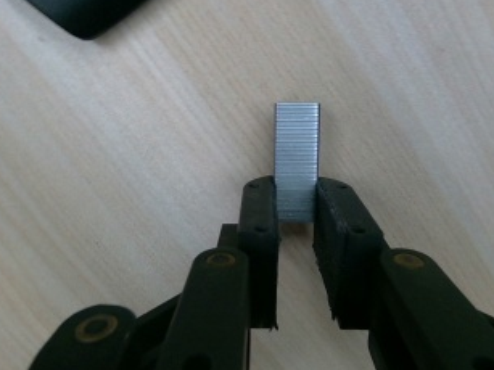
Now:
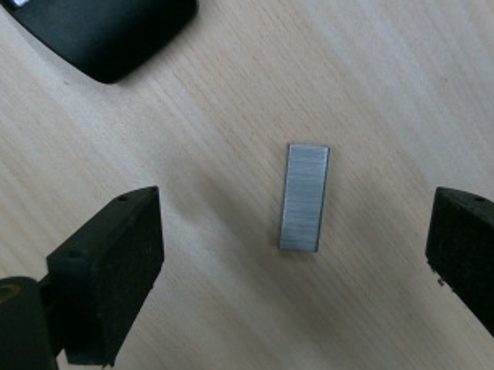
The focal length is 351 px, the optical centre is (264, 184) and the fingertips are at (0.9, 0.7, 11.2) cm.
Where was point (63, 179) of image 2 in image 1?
[37, 142]
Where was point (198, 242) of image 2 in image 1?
[177, 212]
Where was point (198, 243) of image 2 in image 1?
[177, 213]
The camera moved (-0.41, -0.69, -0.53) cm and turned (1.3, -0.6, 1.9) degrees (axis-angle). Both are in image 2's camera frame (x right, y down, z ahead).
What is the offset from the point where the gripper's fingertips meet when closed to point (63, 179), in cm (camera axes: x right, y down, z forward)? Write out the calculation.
Match in image 1: (37, 142)
Lens distortion: small
With the camera's turn undone = (37, 142) rotated by (-1.3, 0.6, -1.9) degrees = (42, 158)
Disparity in x = 42 - 63 = -21 px
Pixels from centre = 42 - 264 = -222 px
Depth = (focal length * move right - pixels from centre * move ahead) / disparity = (351 * (-0.41) - (-222) * (-0.53)) / (-21) = (-143.91 - 117.66) / (-21) = -261.57 / (-21) = 12.5 cm
Right of the camera = (x - centre x) * depth / focal length = (63 - 264) * 12.5 / 351 = -7.2 cm
Down from the camera = (y - centre y) * depth / focal length = (179 - 184) * 12.5 / 351 = -0.2 cm
Offset = (right, down, depth) - fingertips = (-7.2, -0.2, 12.5) - (0.9, 0.7, 11.2) = (-8.1, -0.9, 1.3) cm
Between the fingers? no
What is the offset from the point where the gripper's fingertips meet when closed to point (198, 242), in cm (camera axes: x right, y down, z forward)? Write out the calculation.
Match in image 1: (177, 212)
Lens distortion: small
With the camera's turn undone = (177, 212) rotated by (-1.3, 0.6, -1.9) degrees = (182, 223)
Disparity in y = 223 - 242 = -19 px
Pixels from centre = 223 - 184 = 39 px
Depth = (focal length * move down - pixels from centre * move ahead) / disparity = (351 * (-0.69) - 39 * (-0.53)) / (-19) = (-242.19 - (-20.67)) / (-19) = -221.52 / (-19) = 11.7 cm
Right of the camera = (x - centre x) * depth / focal length = (198 - 264) * 11.7 / 351 = -2.2 cm
Down from the camera = (y - centre y) * depth / focal length = (242 - 184) * 11.7 / 351 = 1.9 cm
Offset = (right, down, depth) - fingertips = (-2.2, 1.9, 11.7) - (0.9, 0.7, 11.2) = (-3.1, 1.2, 0.5) cm
Between the fingers? maybe
